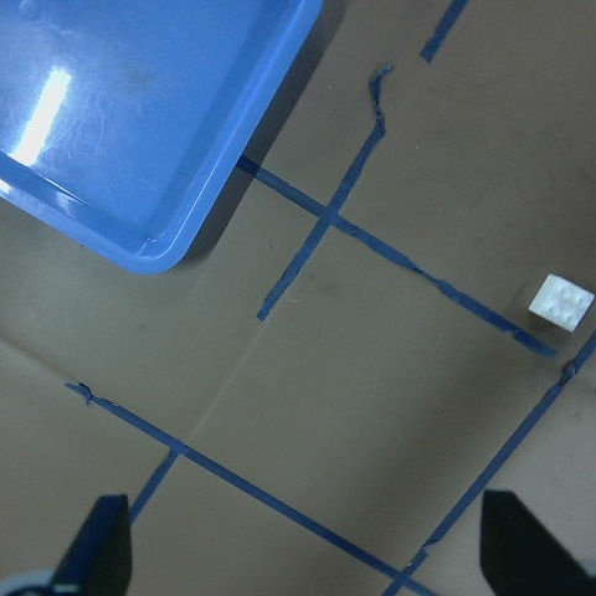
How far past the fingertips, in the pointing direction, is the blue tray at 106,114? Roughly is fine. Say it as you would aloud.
Thirty-one centimetres.

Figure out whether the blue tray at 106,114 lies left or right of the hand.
Left.

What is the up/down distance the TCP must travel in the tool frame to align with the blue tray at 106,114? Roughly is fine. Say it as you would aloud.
Seventeen centimetres up.

